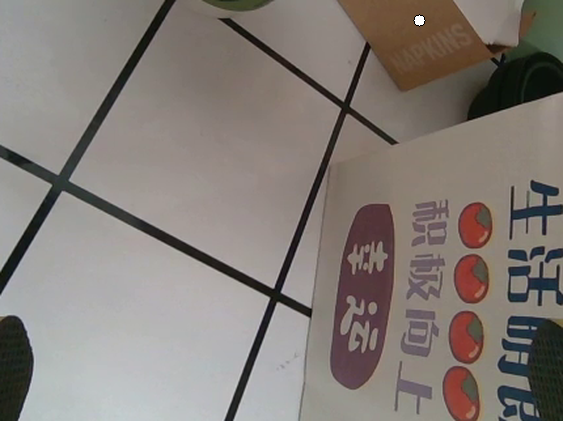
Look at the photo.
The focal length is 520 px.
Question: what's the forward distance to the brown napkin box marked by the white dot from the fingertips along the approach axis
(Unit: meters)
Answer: 0.183 m

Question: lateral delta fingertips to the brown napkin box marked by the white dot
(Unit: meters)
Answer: Right by 0.068 m

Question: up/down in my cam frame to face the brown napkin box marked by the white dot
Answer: Up

